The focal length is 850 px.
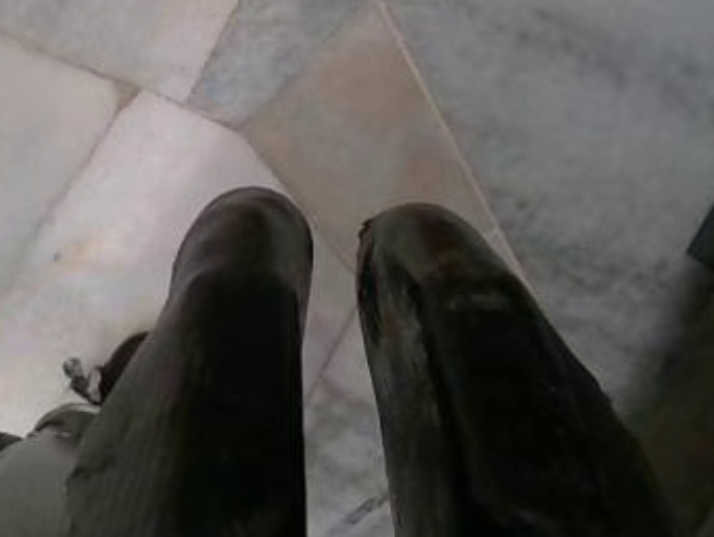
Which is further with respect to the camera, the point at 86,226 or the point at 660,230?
the point at 660,230

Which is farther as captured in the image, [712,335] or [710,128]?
[710,128]

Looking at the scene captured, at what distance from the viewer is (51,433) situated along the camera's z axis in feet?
1.033

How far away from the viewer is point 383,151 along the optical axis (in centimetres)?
65.2

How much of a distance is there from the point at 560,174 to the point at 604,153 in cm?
4.0

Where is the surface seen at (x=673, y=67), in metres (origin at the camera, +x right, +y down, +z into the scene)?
(0.253, -0.162, 0.690)

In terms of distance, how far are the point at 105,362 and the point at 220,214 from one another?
56.4 cm

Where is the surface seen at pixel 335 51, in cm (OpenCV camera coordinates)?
(-1.7, -16.7, 63.9)

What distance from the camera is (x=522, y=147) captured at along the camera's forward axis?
672 mm

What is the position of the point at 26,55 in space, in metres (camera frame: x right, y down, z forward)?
(-0.248, -0.159, 0.598)

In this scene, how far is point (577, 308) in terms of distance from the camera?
69.0 centimetres

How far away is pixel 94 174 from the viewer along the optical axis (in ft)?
2.014

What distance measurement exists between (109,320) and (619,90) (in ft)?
1.436

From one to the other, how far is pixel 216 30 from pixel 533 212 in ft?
0.936

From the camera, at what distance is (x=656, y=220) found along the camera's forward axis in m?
0.696

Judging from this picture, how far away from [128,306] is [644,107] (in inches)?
17.13

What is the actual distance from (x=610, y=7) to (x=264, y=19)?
27.8 centimetres

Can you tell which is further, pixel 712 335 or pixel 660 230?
pixel 660 230

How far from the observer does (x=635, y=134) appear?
0.688 metres

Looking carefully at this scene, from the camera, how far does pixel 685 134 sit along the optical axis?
2.282 ft

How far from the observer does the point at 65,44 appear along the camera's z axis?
1.977ft
